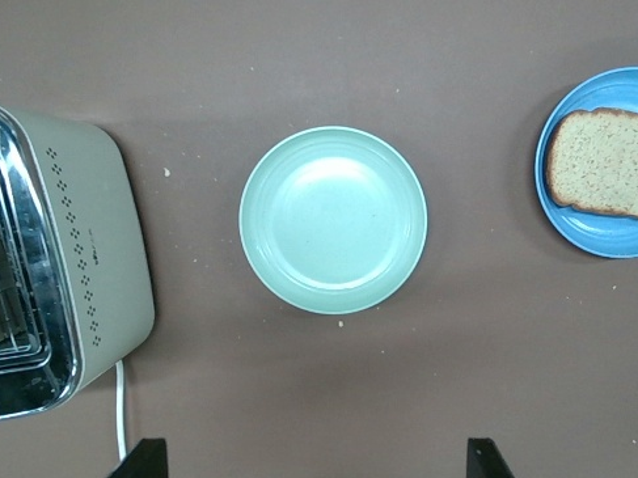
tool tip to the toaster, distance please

324 mm

